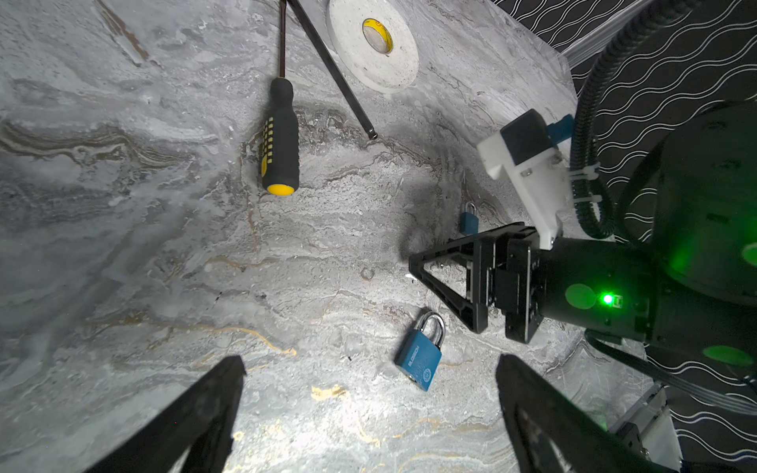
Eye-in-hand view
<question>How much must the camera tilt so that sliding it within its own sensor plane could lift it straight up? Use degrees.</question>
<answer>~55°</answer>
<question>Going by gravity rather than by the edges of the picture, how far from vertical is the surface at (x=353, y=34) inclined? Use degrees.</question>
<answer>~88°</answer>
